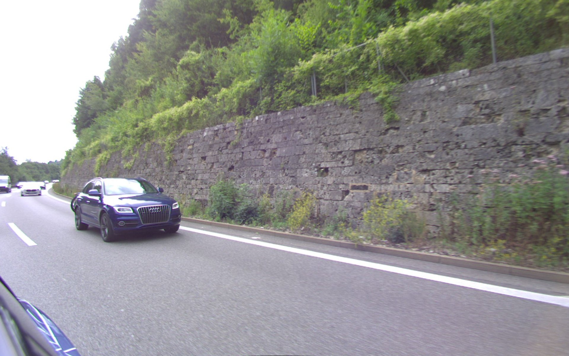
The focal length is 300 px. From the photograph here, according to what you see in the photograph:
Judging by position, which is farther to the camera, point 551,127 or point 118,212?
point 118,212

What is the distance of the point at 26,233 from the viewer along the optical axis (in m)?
9.06

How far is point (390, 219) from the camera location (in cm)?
612

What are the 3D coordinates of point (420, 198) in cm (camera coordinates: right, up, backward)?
(286, -43, -606)

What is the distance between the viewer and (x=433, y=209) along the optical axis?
598 centimetres

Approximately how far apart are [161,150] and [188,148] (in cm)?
289

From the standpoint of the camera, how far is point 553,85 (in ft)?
17.9

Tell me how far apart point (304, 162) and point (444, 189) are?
3.97 metres

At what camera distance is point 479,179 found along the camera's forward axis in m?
5.80

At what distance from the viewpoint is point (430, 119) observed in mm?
6821

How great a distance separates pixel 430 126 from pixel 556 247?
10.5ft

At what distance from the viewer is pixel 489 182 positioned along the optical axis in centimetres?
574

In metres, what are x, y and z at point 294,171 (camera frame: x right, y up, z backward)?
(0.45, 0.17, -9.19)

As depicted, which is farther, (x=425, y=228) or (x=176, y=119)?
(x=176, y=119)

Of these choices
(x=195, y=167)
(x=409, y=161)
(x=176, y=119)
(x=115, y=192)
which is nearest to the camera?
(x=409, y=161)

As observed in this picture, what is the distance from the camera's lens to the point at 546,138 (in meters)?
5.38

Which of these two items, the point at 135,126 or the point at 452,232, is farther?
the point at 135,126

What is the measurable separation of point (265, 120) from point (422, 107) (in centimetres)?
544

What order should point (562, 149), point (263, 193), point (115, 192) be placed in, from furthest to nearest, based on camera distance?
point (115, 192)
point (263, 193)
point (562, 149)

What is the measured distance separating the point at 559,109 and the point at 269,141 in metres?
7.45

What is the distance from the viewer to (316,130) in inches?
355

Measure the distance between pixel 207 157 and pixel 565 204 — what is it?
1131 centimetres

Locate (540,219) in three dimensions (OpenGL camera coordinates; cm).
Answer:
(424, -68, -481)
